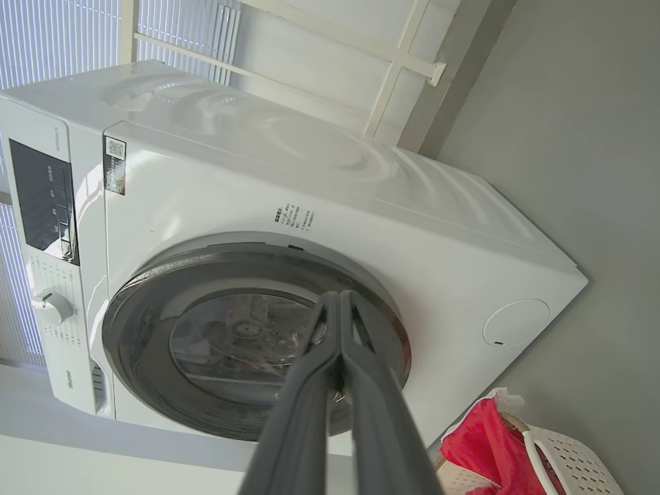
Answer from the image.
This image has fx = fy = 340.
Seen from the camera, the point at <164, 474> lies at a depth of 1470 mm.
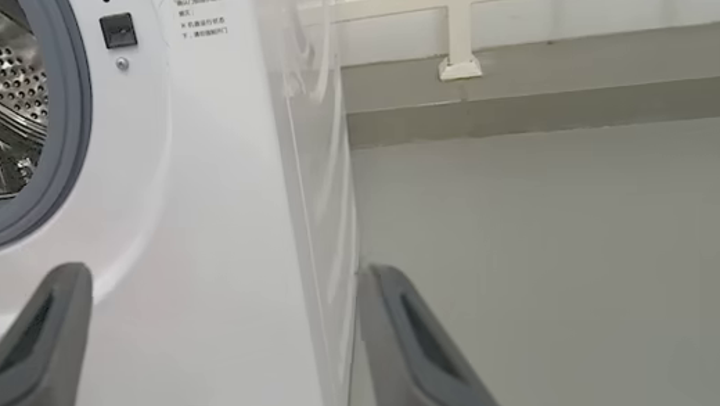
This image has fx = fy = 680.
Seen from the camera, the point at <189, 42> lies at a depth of 385 mm.
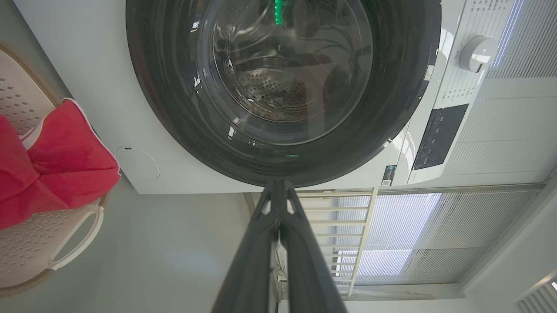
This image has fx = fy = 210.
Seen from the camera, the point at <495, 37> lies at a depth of 309 mm.
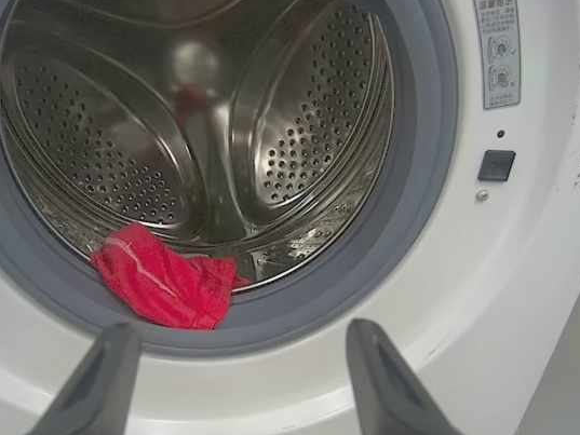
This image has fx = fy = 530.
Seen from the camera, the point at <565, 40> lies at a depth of 322 mm.
